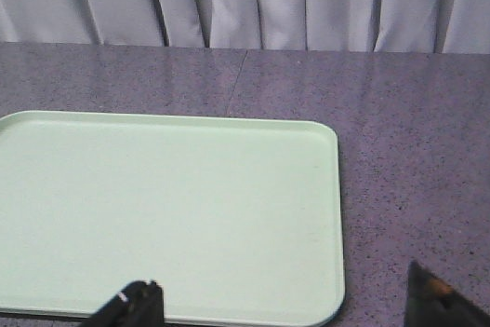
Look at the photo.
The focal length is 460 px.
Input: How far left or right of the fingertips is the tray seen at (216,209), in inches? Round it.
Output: left: 2
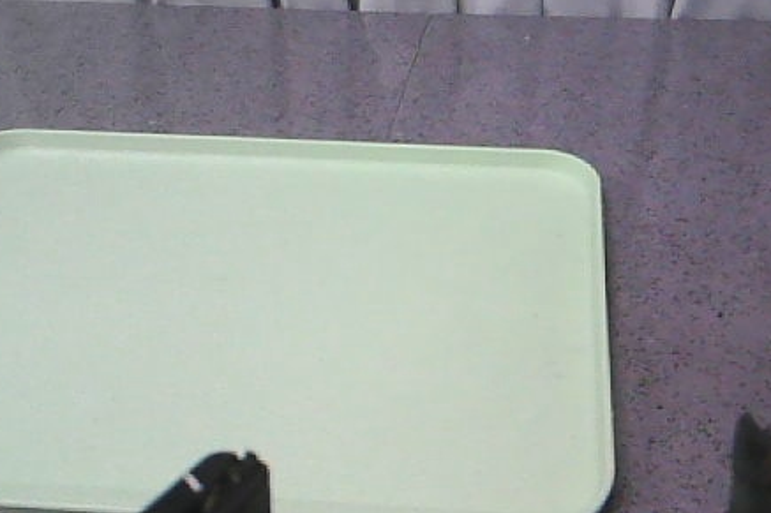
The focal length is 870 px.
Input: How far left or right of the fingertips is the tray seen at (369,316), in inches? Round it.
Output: left: 2
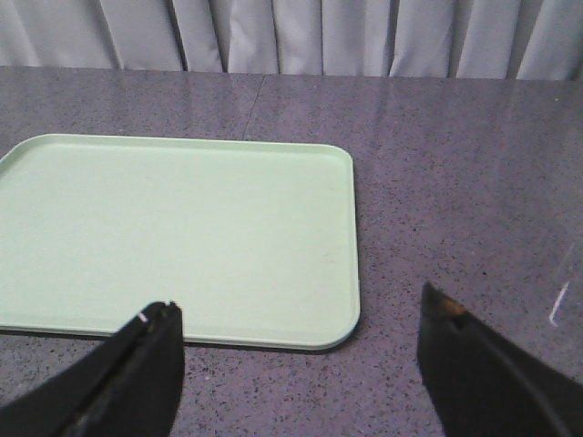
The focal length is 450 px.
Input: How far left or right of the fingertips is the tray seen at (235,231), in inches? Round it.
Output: left: 2
